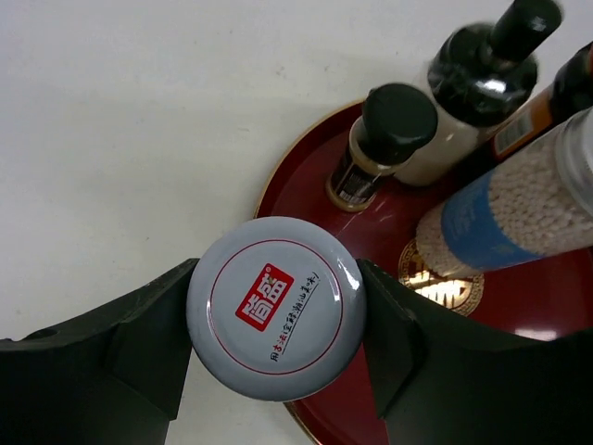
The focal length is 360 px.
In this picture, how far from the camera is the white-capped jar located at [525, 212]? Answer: 17.6 cm
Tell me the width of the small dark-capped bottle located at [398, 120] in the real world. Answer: 3.8 cm
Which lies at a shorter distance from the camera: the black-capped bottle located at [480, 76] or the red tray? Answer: the black-capped bottle
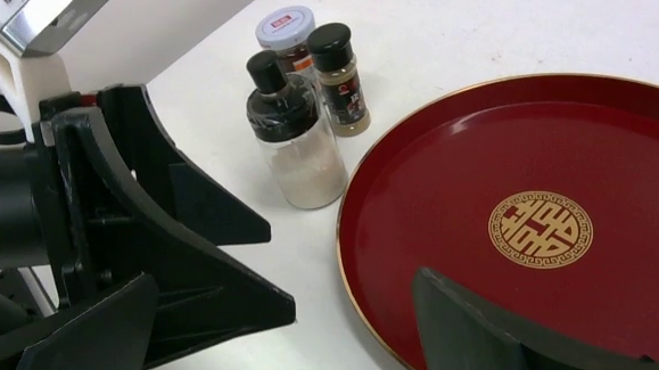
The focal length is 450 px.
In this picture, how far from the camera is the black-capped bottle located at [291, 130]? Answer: 34.6 cm
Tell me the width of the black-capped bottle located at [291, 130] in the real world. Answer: 5.4 cm
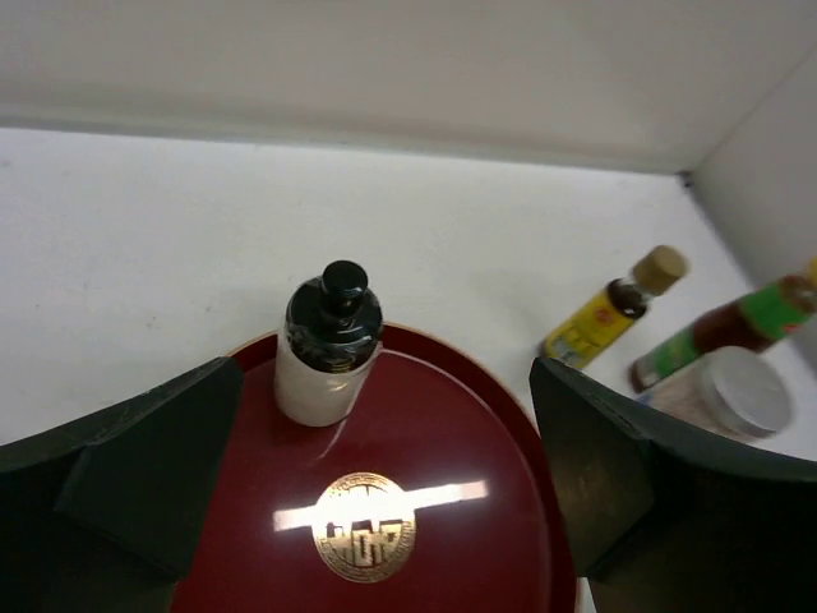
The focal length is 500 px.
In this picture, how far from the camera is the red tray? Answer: 35.6 cm
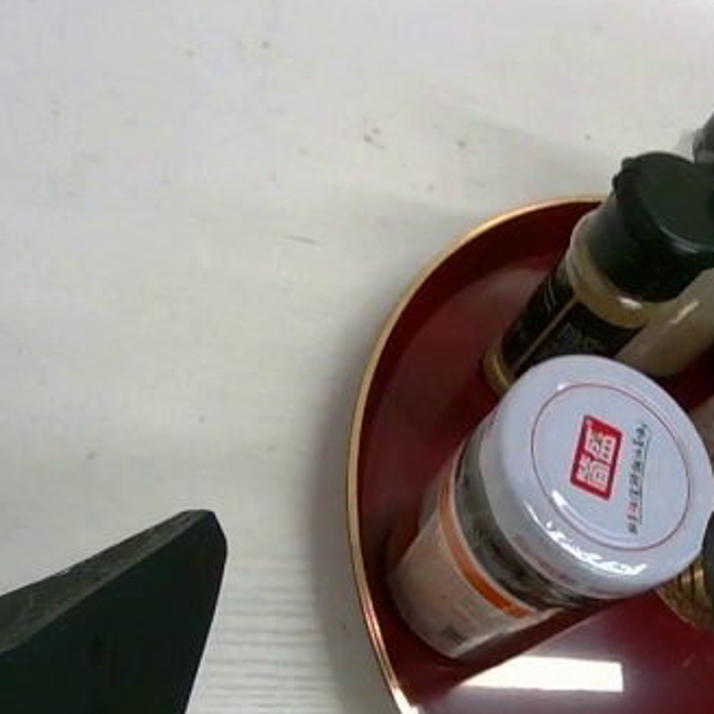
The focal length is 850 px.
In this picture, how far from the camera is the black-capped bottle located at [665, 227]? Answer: 23.8 cm
